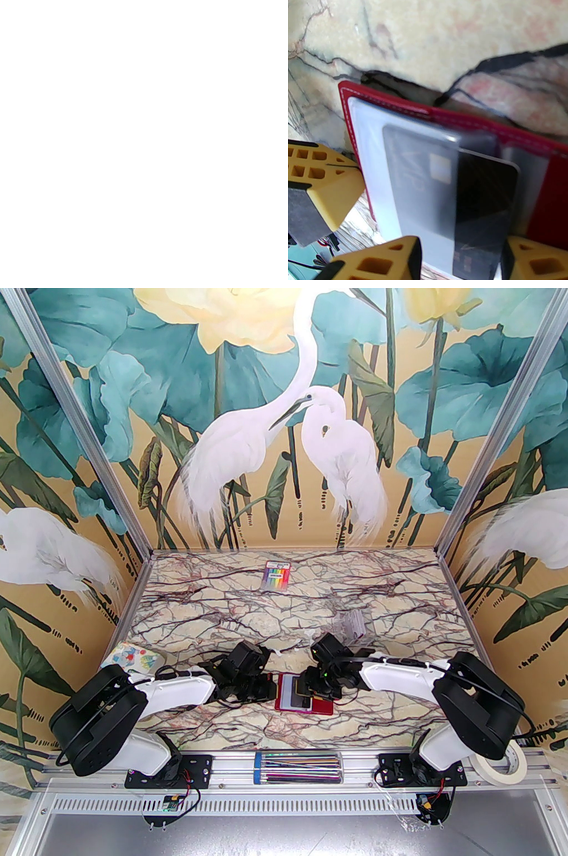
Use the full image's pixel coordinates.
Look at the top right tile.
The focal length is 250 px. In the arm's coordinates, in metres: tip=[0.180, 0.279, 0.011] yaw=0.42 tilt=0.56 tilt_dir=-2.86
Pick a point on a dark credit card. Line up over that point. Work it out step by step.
Dark credit card: pixel (486, 205)
Where the gripper would land: (469, 226)
Offset right in the picture ≈ 0.006 m
Offset up in the picture ≈ 0.015 m
Picture right, in the arm's axes = (cos(yaw), sin(yaw)) = (cos(0.42), sin(0.42)) = (0.913, 0.408)
Picture up, in the arm's axes = (-sin(yaw), cos(yaw)) = (-0.408, 0.913)
Move = offset right × picture right + offset up × picture up = 0.006 × (0.913, 0.408) + 0.015 × (-0.408, 0.913) = (-0.001, 0.016) m
Goal = tip + move = (0.180, 0.279) + (-0.001, 0.016) = (0.179, 0.295) m
Length of the move = √((-0.001)² + 0.016²) = 0.016 m
Lined up before moving (within 0.02 m)? 0.016 < 0.02, so yes
